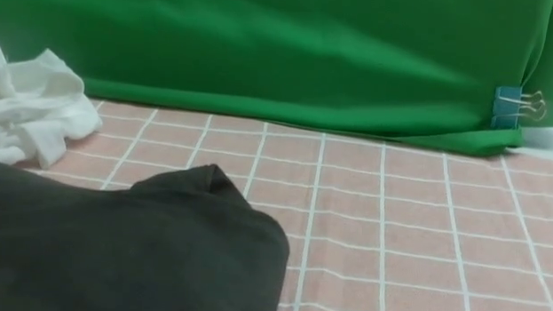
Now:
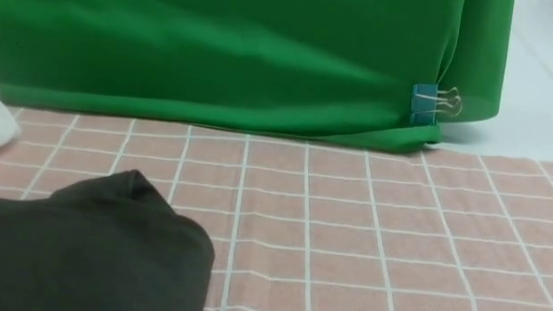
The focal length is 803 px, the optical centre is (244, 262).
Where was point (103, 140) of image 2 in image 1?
[181, 135]
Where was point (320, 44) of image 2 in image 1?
[401, 45]
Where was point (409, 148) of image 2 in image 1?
[489, 152]
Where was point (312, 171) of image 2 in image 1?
[389, 172]
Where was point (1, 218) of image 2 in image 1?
[85, 206]
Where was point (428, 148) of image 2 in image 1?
[508, 152]
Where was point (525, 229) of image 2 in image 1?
out of view
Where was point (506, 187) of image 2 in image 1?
out of view
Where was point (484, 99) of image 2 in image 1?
out of view
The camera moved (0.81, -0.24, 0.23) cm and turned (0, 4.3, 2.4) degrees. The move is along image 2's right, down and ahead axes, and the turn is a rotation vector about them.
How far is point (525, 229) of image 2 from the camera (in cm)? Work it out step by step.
Same point in image 1: out of view, so can't triangulate
Estimated depth ≈ 55.2 cm
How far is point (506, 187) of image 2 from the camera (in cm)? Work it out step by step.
Same point in image 1: out of view, so can't triangulate
Estimated depth ≈ 61.4 cm
